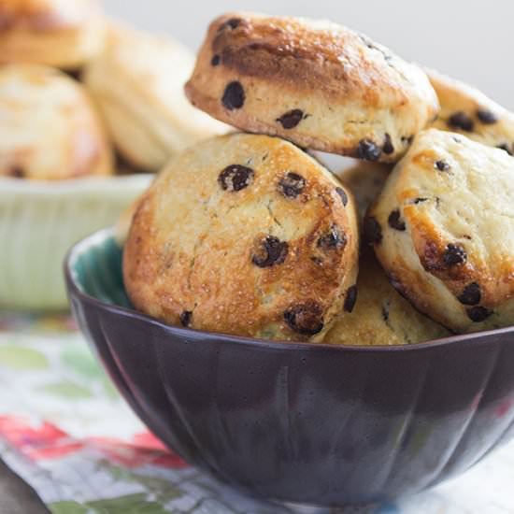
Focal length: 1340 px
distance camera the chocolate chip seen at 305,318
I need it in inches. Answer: Around 13.3 inches.
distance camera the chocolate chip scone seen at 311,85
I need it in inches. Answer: Around 13.7 inches.
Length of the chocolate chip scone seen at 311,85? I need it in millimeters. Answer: Around 64 millimeters.
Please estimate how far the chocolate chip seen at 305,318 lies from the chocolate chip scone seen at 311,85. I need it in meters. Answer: Around 0.061 meters.
